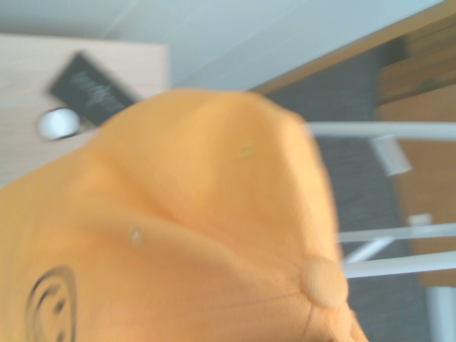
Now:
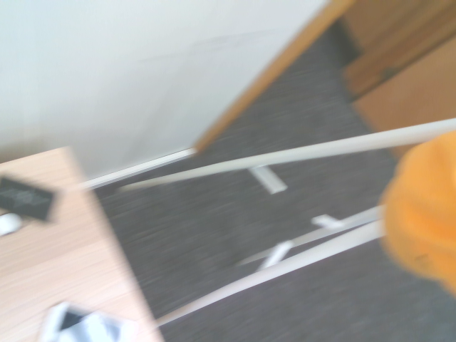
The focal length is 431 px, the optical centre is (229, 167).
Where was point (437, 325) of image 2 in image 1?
out of view
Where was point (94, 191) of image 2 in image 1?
hidden
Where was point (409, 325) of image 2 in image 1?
out of view
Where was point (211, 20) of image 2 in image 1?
out of view
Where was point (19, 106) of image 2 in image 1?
out of view
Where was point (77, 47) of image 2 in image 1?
out of view
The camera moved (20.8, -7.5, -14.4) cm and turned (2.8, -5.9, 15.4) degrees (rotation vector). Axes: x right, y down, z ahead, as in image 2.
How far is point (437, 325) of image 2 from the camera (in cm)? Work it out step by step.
In image 1: out of view, so can't triangulate
Depth by eye ≈ 199.1 cm
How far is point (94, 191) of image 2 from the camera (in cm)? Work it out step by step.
In image 1: hidden, so can't triangulate
Depth by eye ≈ 151.5 cm
